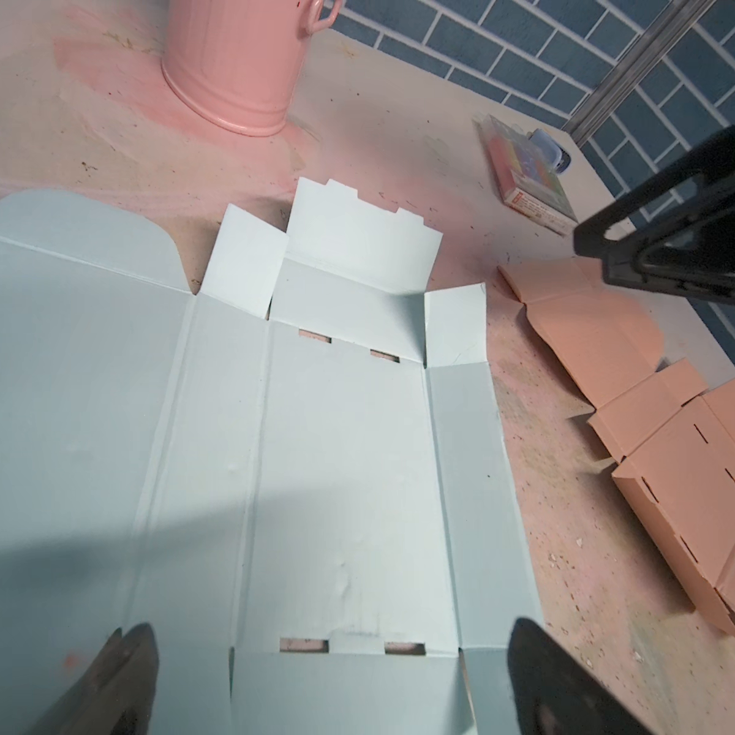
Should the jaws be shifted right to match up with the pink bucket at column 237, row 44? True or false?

False

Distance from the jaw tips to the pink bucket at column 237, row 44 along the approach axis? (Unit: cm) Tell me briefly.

25.9 cm along the approach axis.

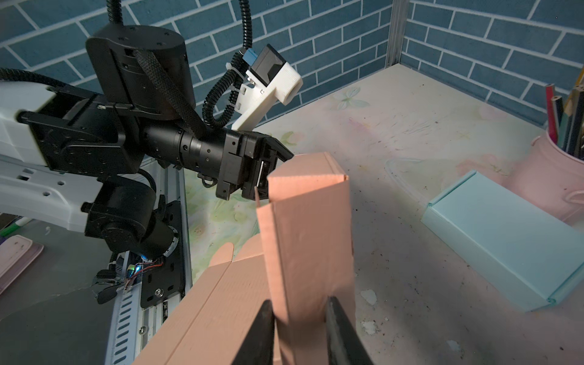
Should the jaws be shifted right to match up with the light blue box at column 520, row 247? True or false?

True

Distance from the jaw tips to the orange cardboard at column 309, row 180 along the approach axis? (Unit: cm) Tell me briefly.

1.5 cm along the approach axis.

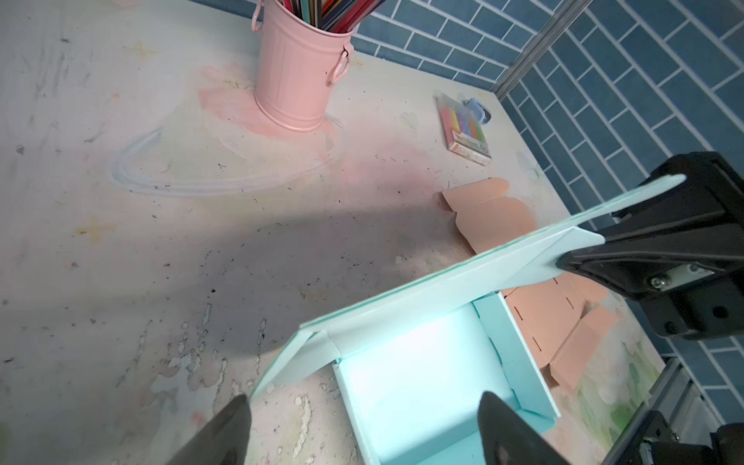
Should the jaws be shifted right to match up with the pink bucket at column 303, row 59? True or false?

False

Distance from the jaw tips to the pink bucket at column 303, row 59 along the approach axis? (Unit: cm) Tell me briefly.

27.2 cm along the approach axis.

